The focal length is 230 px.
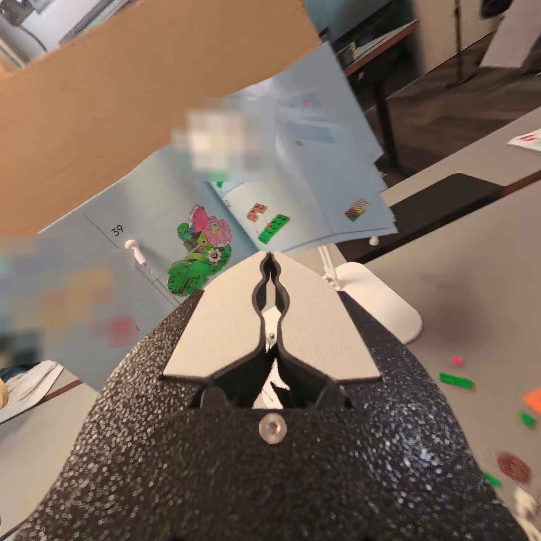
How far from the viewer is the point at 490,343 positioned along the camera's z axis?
226 millimetres

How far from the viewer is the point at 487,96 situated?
196.2 cm

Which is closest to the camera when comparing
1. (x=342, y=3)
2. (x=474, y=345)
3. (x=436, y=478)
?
(x=436, y=478)

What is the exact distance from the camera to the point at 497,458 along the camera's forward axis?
0.575ft

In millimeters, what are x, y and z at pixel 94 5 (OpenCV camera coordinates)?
(-1839, -2773, 2373)

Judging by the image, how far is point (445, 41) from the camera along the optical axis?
2.903 meters

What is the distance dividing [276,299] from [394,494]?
2.98 inches

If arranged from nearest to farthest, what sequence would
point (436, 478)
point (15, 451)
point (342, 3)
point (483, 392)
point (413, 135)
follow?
point (436, 478), point (483, 392), point (15, 451), point (413, 135), point (342, 3)

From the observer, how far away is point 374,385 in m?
0.062

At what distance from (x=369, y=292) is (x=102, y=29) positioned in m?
0.380

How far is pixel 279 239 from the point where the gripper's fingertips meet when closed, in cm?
3.7

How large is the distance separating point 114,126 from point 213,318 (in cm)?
19.5

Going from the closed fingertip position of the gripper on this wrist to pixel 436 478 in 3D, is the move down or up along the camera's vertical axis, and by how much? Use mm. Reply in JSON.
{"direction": "down", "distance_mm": 49}

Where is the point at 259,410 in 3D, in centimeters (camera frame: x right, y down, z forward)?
(-0.3, 3.2, 5.2)

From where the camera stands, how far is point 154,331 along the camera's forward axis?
0.076m

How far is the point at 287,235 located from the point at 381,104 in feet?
6.525

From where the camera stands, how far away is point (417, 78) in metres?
3.127

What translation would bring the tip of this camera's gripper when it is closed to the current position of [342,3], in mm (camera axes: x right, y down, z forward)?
(843, -3110, 2505)

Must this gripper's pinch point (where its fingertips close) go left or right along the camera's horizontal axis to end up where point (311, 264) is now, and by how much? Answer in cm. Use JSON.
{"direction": "right", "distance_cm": 8.1}

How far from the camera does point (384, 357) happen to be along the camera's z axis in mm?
69

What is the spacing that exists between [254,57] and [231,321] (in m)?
0.248

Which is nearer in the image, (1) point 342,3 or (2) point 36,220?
(2) point 36,220

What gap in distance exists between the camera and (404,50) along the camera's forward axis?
2.968m

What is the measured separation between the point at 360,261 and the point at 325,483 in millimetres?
388

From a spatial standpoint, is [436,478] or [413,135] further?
[413,135]

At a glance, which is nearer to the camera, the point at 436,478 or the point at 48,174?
the point at 436,478

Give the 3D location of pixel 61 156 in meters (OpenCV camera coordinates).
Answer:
(-0.159, -0.087, 0.173)
